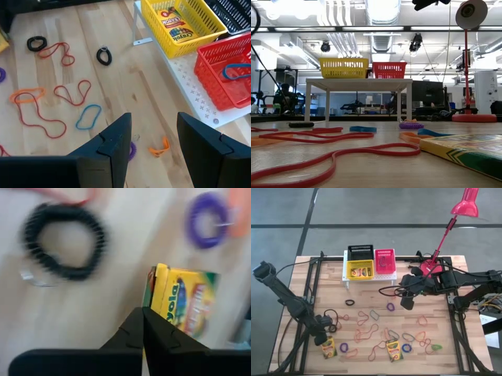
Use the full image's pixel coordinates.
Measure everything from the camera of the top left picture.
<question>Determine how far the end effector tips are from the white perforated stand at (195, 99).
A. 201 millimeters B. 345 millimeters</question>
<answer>A.</answer>
